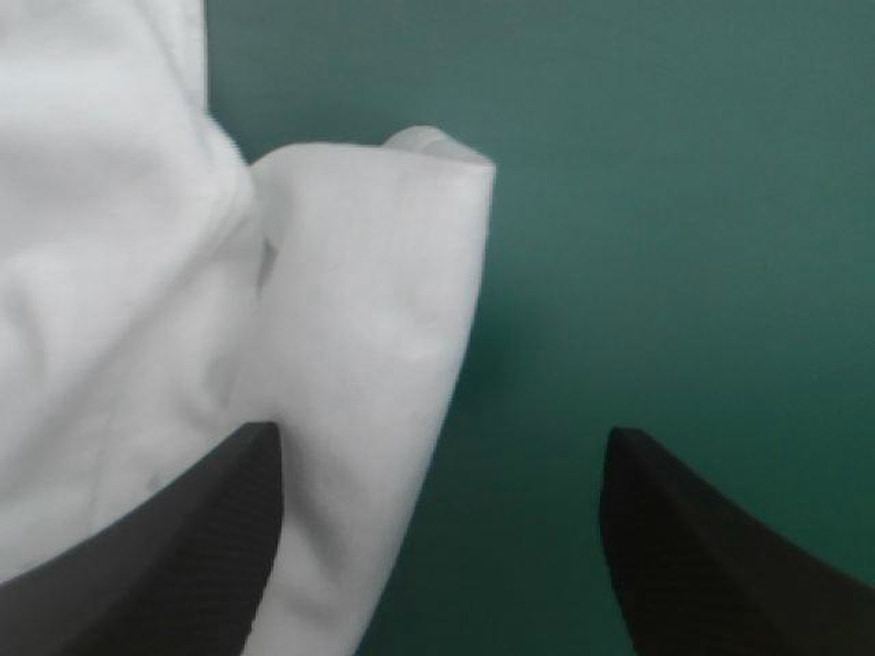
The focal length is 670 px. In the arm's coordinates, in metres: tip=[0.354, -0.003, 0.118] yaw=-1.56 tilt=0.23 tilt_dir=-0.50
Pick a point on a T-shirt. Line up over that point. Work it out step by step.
T-shirt: at (356, 342)
Where the gripper would land: (438, 457)
Offset right in the picture ≈ -0.016 m
Offset up in the picture ≈ 0.022 m
Picture right, in the arm's axes = (cos(yaw), sin(yaw)) = (cos(-1.56), sin(-1.56)) = (0.011, -1.000)
Picture up, in the arm's axes = (-sin(yaw), cos(yaw)) = (1.000, 0.011)
Move = offset right * picture right + offset up * picture up = -0.016 * (0.011, -1.000) + 0.022 * (1.000, 0.011) = (0.022, 0.016) m
Target = tip + move = (0.354, -0.003) + (0.022, 0.016) = (0.376, 0.013) m
Distance to move = sqrt(0.022^2 + 0.016^2) = 0.027 m
Lined up before moving (within 0.02 m)? 0.027 >= 0.02, so no
